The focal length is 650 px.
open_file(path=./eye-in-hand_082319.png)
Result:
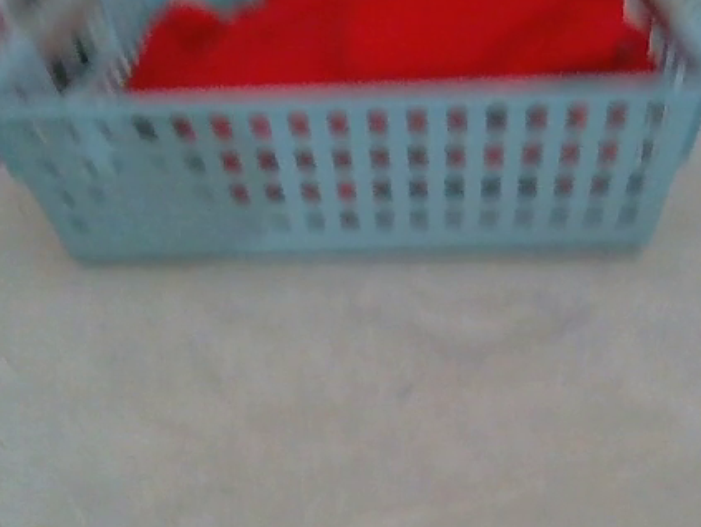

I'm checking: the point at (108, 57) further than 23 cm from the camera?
yes

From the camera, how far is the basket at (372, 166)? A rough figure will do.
27 cm

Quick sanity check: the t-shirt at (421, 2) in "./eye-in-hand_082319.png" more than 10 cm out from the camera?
yes

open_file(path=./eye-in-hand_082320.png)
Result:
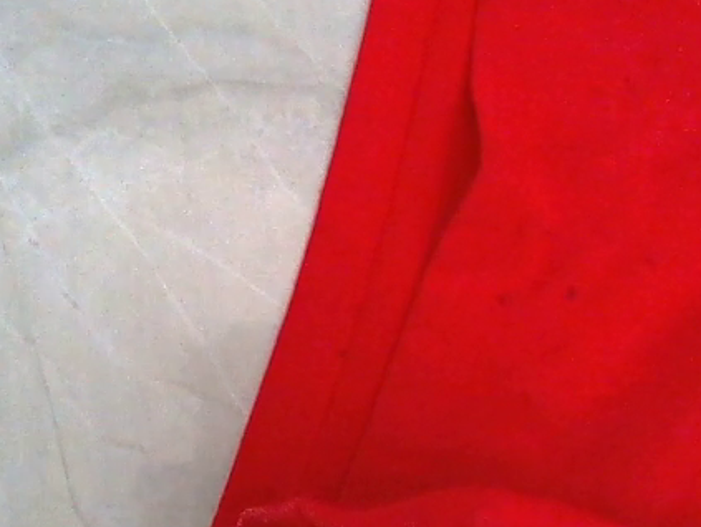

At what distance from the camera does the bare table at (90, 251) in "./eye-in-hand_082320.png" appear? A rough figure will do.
16 cm

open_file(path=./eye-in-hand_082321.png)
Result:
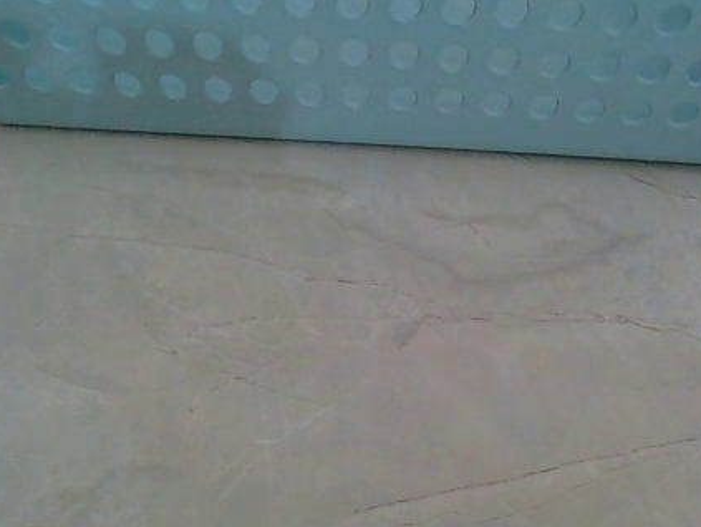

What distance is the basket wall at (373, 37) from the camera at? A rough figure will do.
20 cm

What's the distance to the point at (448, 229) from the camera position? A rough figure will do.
20 cm

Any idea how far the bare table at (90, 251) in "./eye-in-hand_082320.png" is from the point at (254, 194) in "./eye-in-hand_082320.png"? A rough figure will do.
4 cm

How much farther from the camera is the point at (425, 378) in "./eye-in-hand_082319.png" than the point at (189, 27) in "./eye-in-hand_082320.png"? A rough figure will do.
7 cm

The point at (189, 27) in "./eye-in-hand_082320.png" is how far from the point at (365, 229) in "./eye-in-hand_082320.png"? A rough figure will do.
7 cm

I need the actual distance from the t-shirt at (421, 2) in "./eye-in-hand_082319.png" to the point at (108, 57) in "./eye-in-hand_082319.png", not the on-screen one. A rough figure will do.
17 cm

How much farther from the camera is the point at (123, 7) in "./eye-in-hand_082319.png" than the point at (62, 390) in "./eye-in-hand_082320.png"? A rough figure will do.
23 cm

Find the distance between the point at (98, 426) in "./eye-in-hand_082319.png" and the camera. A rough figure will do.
24 cm

